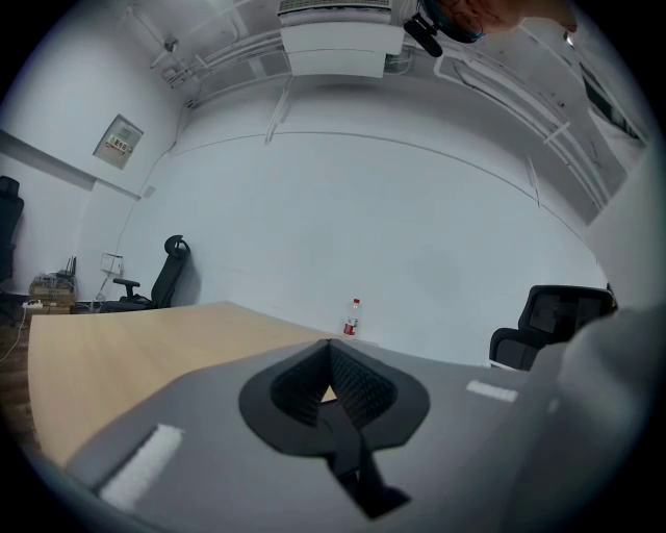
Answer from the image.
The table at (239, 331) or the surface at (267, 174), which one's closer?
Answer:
the table at (239, 331)
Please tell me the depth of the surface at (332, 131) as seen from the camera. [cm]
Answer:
102.7 cm
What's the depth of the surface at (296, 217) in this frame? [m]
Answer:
0.970 m
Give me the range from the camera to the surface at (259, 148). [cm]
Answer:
107.0 cm
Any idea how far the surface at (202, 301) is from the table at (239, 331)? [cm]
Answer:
69.5 cm
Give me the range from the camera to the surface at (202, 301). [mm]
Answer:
978 mm
